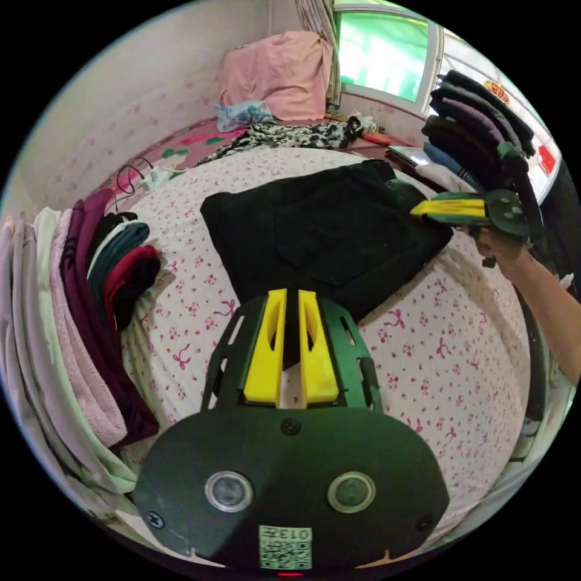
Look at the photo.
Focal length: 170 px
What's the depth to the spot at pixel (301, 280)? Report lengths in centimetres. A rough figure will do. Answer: 17
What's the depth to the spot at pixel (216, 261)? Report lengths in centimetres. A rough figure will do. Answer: 23
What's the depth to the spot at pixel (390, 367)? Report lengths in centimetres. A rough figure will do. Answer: 17
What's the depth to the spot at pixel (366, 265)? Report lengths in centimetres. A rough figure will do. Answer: 17
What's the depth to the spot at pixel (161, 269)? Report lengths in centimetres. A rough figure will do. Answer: 22
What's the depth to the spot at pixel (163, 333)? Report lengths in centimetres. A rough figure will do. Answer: 18
